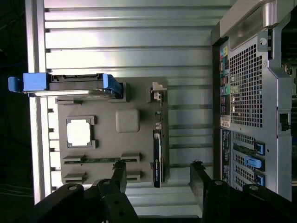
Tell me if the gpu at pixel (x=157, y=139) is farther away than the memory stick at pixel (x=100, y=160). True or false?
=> False
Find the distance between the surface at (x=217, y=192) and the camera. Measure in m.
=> Approx. 0.093 meters
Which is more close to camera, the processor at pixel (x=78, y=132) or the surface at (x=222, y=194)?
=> The surface at (x=222, y=194)
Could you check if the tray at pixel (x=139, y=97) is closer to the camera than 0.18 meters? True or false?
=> False
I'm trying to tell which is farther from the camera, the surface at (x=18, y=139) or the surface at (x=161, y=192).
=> The surface at (x=18, y=139)
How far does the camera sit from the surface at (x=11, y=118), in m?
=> Approx. 1.186 meters
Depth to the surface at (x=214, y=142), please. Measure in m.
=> Approx. 0.357 meters
